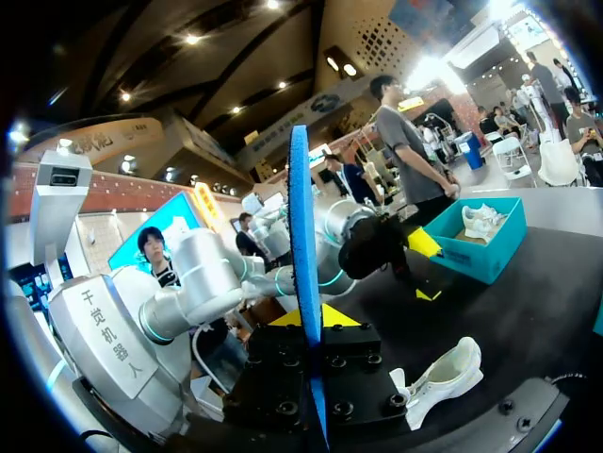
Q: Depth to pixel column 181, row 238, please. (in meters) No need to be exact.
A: Looks like 0.35 m.
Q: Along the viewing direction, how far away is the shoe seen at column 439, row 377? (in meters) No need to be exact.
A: 0.25 m from the camera.
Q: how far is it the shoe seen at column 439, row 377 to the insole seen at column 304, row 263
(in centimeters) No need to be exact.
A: Around 41 cm, point to point.
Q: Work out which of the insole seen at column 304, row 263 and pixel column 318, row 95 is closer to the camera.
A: That's the insole seen at column 304, row 263.
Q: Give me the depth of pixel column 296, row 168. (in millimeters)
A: I'd estimate 70 mm.
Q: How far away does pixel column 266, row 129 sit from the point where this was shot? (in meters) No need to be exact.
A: I'd say 6.31 m.
